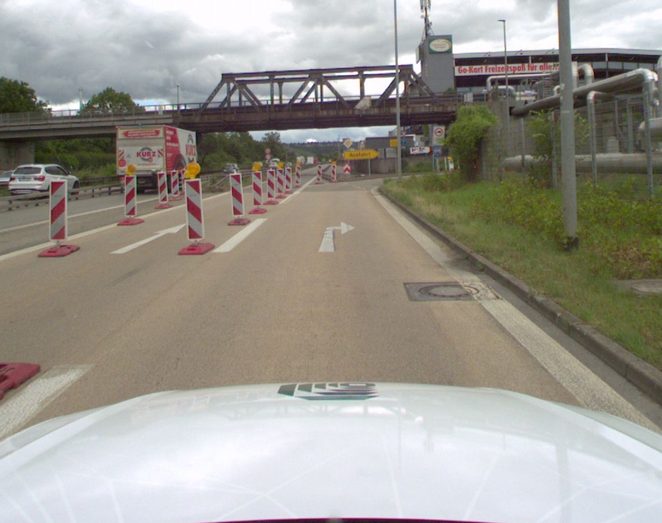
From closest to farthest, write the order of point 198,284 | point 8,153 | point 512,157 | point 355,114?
point 198,284
point 512,157
point 355,114
point 8,153

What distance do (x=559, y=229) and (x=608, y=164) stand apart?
794 centimetres

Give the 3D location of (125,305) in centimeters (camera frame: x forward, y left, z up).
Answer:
(666, 225, -45)

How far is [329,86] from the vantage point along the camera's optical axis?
2509 inches

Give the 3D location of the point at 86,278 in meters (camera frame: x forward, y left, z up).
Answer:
(8.21, 3.32, -0.21)

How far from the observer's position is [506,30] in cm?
4396

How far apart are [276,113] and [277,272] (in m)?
56.5

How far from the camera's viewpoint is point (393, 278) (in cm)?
789

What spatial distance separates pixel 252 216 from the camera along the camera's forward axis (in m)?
17.1

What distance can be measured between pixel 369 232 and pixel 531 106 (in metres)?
46.6

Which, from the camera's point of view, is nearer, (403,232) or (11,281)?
(11,281)

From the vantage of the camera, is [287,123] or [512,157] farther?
[287,123]

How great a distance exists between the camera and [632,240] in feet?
28.2

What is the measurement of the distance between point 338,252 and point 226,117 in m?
56.1

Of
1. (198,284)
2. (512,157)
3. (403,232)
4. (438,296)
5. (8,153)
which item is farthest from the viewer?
(8,153)

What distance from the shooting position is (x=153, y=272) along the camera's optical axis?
8523mm

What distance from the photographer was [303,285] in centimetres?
746

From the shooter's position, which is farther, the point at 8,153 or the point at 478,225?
the point at 8,153

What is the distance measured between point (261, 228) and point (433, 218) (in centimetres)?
406

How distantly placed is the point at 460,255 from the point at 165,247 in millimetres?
5254

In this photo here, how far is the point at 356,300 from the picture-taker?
6741 millimetres

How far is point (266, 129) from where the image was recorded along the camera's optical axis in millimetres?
70315

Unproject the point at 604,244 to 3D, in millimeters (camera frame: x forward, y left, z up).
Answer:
(9001, -4057, 281)
